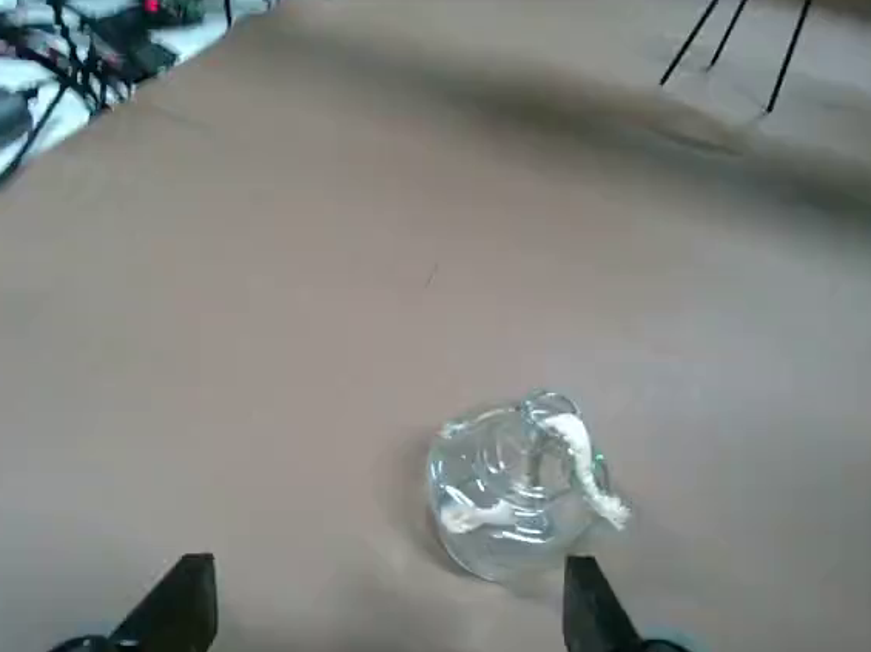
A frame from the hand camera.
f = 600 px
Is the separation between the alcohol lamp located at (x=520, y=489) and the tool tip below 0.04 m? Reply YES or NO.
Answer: NO.
